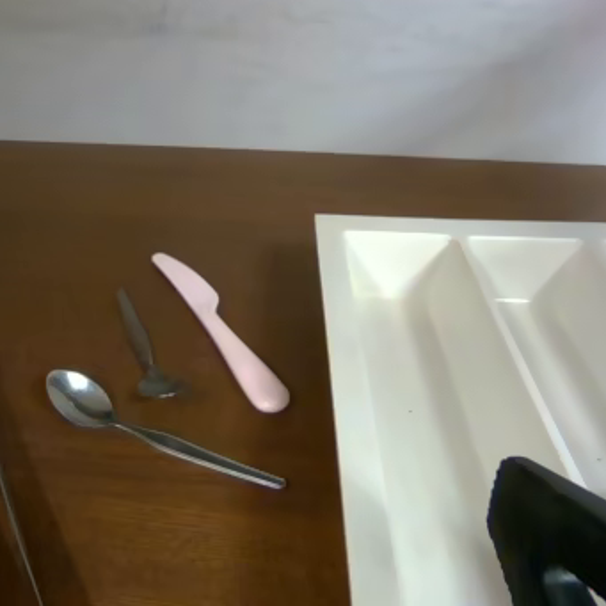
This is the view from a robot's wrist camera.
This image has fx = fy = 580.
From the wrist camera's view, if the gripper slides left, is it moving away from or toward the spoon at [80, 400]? toward
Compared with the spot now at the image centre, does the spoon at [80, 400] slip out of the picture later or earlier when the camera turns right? earlier
